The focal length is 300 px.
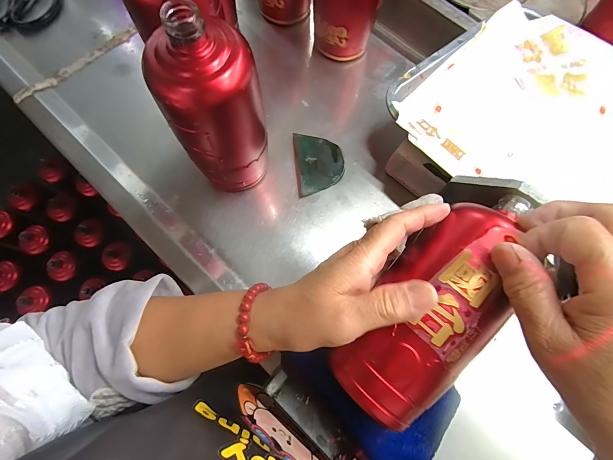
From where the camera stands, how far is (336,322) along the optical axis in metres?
0.184

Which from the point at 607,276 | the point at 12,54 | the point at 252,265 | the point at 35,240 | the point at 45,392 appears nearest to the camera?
the point at 607,276

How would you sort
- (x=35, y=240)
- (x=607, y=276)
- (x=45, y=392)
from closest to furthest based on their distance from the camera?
(x=607, y=276), (x=45, y=392), (x=35, y=240)

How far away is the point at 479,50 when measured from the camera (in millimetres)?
366

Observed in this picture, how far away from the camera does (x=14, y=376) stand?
19.7 centimetres

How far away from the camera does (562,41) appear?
374 millimetres

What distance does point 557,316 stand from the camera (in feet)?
0.520

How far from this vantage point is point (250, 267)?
334 mm

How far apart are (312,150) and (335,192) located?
0.060 metres

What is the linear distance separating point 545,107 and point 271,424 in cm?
45.8

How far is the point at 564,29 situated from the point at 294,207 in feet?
1.308

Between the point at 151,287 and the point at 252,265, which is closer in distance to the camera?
the point at 151,287

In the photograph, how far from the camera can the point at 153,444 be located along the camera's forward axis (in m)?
0.179

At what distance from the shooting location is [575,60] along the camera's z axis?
36.6cm

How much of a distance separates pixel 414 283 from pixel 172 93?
0.218 metres

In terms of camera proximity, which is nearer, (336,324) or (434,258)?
(336,324)

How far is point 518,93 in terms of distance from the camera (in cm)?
36.0

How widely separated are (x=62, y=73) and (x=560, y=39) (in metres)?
0.635

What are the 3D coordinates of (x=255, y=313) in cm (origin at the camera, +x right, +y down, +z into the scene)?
(-3.5, 5.7, 20.9)

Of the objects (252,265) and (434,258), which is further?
(252,265)

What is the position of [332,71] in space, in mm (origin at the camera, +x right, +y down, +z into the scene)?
(39, -232, 448)

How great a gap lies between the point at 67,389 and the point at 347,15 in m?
0.461

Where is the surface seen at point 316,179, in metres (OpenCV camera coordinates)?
(0.012, -0.060, 0.363)
